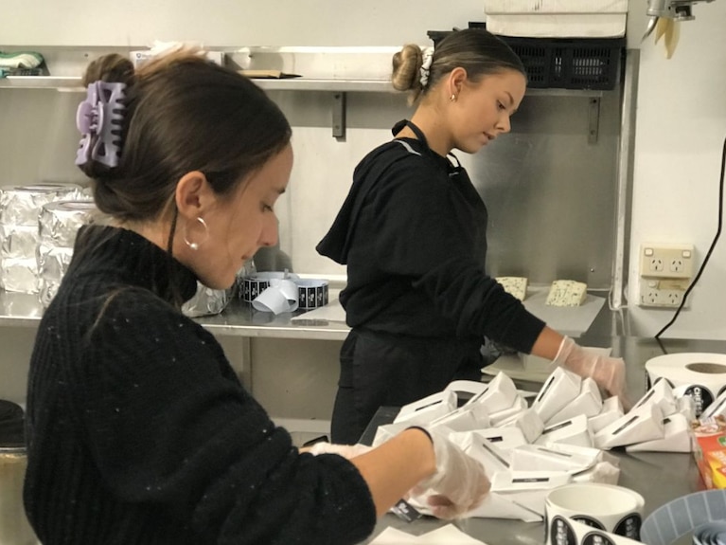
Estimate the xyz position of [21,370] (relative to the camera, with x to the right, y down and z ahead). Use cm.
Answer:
(-103, 29, 283)

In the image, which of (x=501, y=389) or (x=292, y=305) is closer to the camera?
(x=501, y=389)

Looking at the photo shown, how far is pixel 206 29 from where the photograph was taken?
2598 millimetres

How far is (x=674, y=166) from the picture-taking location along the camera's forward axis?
241cm

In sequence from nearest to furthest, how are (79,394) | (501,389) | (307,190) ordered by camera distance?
1. (79,394)
2. (501,389)
3. (307,190)

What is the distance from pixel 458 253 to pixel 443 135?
11.5 inches

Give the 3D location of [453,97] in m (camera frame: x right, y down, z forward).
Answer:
(0.17, -0.32, 1.74)

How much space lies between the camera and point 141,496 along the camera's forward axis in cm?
78

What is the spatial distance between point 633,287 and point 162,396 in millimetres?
1910

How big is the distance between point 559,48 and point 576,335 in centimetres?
71

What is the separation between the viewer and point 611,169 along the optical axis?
2501 millimetres

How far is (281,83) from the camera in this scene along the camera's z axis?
93.9 inches

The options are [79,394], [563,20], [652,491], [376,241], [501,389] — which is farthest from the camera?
[563,20]

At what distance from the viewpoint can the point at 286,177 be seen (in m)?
0.94

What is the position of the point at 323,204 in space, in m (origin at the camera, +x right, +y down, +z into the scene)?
(-0.11, -0.19, 2.65)

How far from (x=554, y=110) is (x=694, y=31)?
39 centimetres

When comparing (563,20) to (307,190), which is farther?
(307,190)

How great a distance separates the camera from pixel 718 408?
1.29 m

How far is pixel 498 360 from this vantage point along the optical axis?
176cm

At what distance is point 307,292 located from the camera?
8.00 ft

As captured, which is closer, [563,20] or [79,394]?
[79,394]

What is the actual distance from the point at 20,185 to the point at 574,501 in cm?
216

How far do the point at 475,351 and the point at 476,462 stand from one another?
70 centimetres
